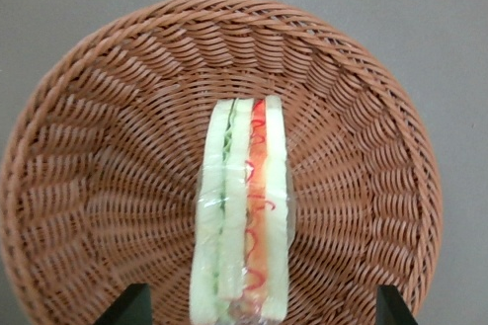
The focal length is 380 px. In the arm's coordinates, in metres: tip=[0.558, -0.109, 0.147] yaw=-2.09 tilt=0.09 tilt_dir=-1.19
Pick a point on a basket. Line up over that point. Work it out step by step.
Basket: pixel (96, 164)
Going straight down, the gripper lands at: (267, 266)
Error right in the picture ≈ -0.130 m
Error up in the picture ≈ 0.046 m
Picture right, in the arm's axes = (cos(yaw), sin(yaw)) = (cos(-2.09), sin(-2.09)) = (-0.496, -0.868)
Picture up, in the arm's axes = (-sin(yaw), cos(yaw)) = (0.868, -0.496)
Move = error right × picture right + error up × picture up = -0.130 × (-0.496, -0.868) + 0.046 × (0.868, -0.496) = (0.104, 0.090) m
Goal = tip + move = (0.558, -0.109) + (0.104, 0.090) = (0.662, -0.019) m
Length of the move = √(0.104² + 0.090²) = 0.138 m
Lined up before moving (within 0.02 m)? 0.138 ≥ 0.02, so no
